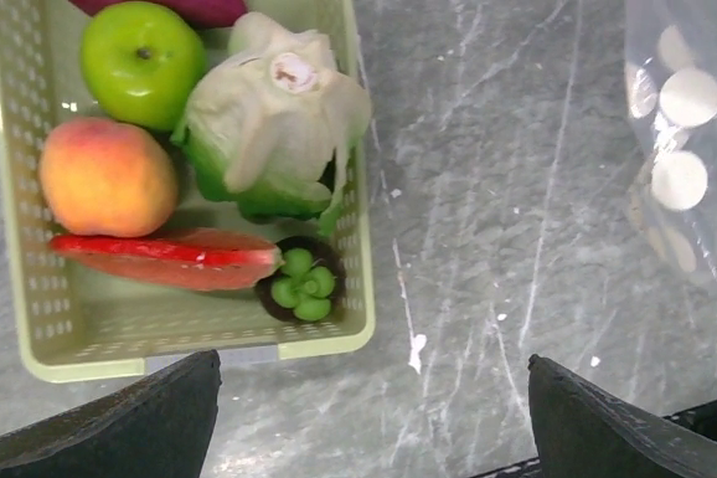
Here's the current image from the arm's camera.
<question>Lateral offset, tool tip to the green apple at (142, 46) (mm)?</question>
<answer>Estimate: 151mm to the left.</answer>
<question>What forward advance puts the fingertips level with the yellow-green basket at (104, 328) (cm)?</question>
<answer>14.7cm more.</answer>
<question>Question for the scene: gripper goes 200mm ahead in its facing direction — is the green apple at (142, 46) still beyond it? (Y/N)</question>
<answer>Y.</answer>
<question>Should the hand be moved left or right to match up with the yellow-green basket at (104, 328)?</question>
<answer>For the yellow-green basket at (104, 328), it's left.</answer>
